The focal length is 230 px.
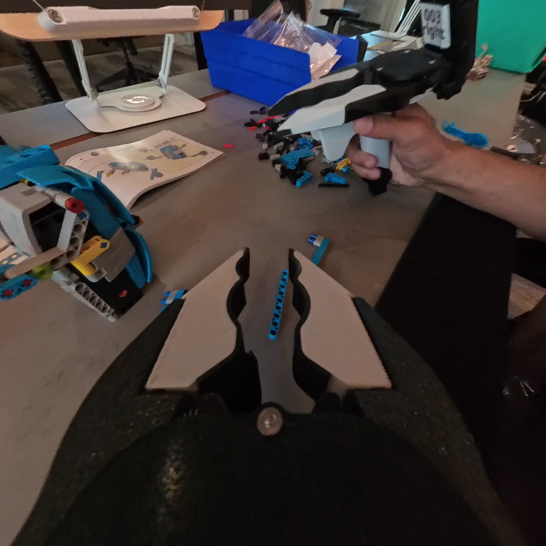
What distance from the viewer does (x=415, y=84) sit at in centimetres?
20.1

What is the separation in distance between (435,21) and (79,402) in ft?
1.369

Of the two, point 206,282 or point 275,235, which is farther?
point 275,235

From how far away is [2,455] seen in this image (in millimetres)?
142

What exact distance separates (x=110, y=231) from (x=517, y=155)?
27.16 inches

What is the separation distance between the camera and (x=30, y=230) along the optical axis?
0.119 metres

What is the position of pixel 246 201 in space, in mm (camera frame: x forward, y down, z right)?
(308, -97, -35)

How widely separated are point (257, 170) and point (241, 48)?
311 millimetres

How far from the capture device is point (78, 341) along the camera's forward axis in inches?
7.30

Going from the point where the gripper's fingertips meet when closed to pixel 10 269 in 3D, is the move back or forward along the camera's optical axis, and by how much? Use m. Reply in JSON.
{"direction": "back", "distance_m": 0.036}

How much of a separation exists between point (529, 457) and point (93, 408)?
0.778ft

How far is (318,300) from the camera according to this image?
3.66 inches

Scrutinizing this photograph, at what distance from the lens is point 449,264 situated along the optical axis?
0.238 m

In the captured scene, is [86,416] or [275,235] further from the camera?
[275,235]

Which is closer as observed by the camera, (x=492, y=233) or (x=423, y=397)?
(x=423, y=397)

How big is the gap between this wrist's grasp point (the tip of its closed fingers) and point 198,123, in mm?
415

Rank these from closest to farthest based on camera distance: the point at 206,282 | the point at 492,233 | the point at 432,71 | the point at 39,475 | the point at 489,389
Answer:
the point at 206,282, the point at 39,475, the point at 489,389, the point at 432,71, the point at 492,233

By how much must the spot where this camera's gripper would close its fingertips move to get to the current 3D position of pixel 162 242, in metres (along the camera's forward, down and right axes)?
(0.102, -0.019, -0.123)

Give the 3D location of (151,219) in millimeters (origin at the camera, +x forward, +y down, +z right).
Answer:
(275, -64, -146)

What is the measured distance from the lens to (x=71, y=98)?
1.994 m

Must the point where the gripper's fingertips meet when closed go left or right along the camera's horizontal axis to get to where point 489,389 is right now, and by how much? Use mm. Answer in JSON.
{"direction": "right", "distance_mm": 156}

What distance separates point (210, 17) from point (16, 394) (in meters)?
0.562

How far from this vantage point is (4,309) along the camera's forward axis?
197 millimetres

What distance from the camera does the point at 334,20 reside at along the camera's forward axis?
1.320 meters

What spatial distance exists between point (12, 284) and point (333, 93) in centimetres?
30.5

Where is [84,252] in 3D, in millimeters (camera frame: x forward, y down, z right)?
(141, -13, -116)

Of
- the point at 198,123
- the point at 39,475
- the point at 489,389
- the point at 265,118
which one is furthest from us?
the point at 265,118
